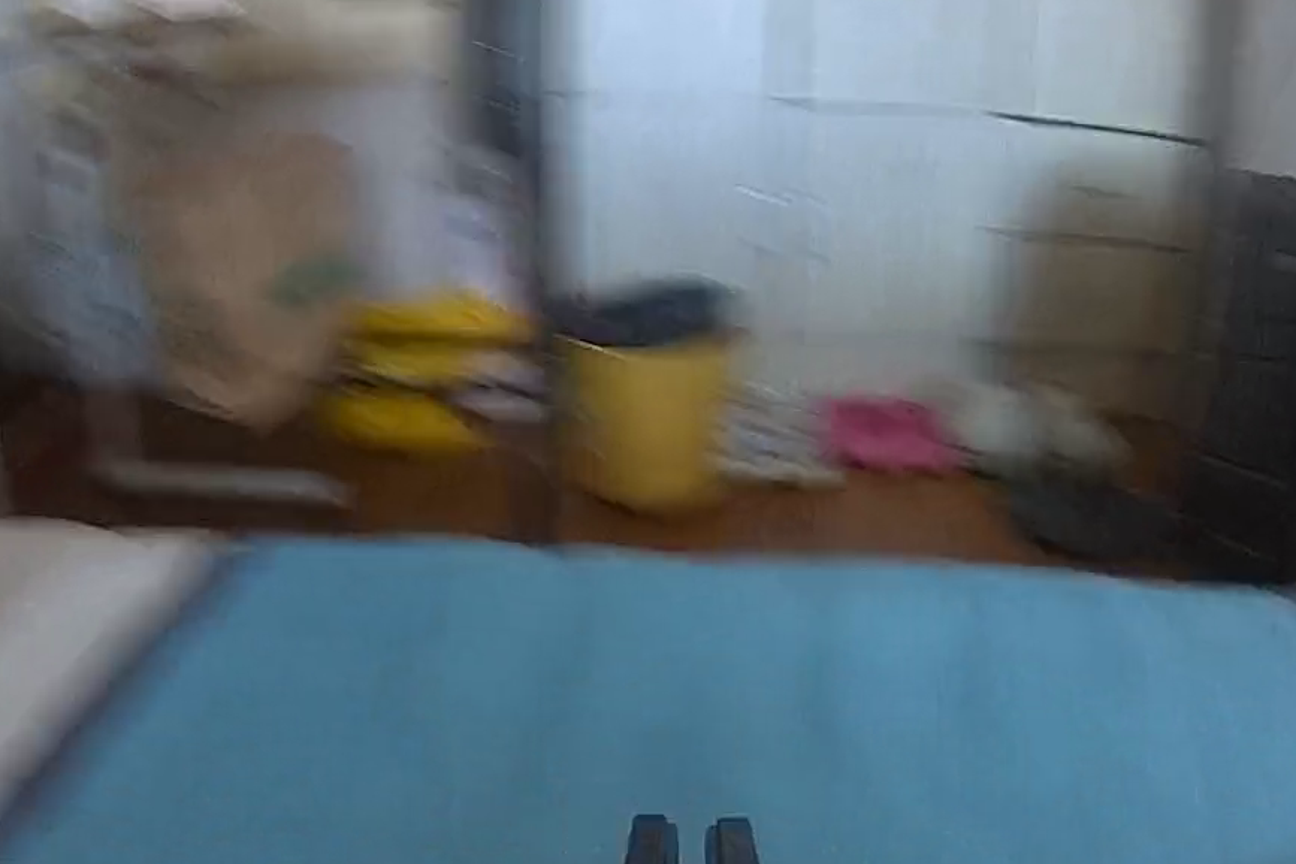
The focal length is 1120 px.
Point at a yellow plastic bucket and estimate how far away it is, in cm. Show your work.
Location: (643, 410)
Edges: (565, 427), (717, 425)
Size in the image = sqrt((717 - 565)^2 + (427 - 425)^2) = 152 px
Actual size ≈ 20.6 cm
Distance = focal length * actual size / size in the image = 1120 * 20.6 / 152 = 151.8 cm
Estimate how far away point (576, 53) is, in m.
1.527
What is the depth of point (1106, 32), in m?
1.574
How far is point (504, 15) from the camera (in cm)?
148.6
